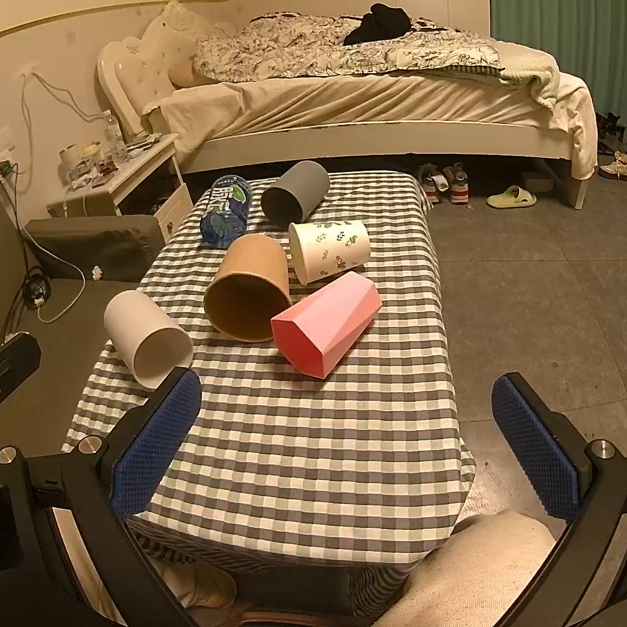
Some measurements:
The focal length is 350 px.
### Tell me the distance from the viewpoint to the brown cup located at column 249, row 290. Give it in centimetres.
around 39.6 cm

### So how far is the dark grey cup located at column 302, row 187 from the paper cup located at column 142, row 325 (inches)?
around 11.4 in

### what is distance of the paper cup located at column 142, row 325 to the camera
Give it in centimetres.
around 28.9 cm

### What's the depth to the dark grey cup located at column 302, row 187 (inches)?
around 19.1 in

